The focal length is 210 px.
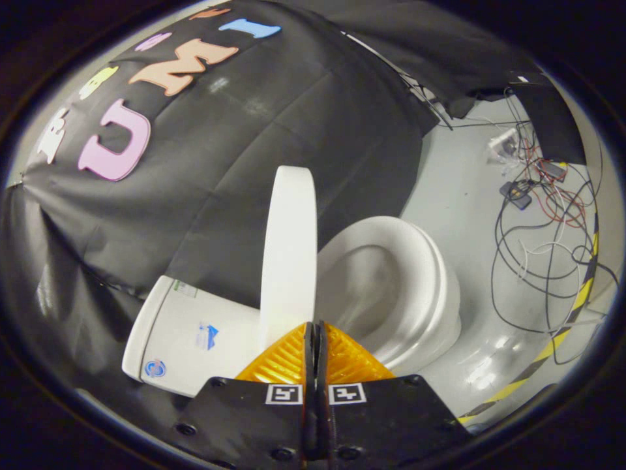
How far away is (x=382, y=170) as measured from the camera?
773 mm

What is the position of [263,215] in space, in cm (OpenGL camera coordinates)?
(-16.1, 7.5, -68.5)

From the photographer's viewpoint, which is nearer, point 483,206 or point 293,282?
point 293,282

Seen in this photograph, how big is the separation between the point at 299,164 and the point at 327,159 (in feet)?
0.324

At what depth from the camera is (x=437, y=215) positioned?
0.734 m

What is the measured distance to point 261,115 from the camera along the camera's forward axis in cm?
57.1

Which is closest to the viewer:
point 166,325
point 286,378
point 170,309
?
point 286,378

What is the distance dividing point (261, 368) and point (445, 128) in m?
1.492

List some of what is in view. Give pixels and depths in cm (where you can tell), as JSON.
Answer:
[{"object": "floor", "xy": [463, 195], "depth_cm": 67.0}, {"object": "seat", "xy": [412, 288]}, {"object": "toilet lid", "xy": [288, 252], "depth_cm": 15.4}, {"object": "tank", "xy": [184, 339], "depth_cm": 32.7}]

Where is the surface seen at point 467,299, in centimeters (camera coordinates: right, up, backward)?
(43.5, -20.2, -45.9)

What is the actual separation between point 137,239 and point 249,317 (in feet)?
1.685

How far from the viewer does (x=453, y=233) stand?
2.075 feet

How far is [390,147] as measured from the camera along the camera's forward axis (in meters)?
0.760

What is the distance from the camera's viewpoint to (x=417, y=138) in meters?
0.825

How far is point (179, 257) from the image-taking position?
633mm

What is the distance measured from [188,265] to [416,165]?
41.41 inches

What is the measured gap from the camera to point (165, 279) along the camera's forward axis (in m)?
0.431

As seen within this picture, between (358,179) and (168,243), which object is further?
(358,179)
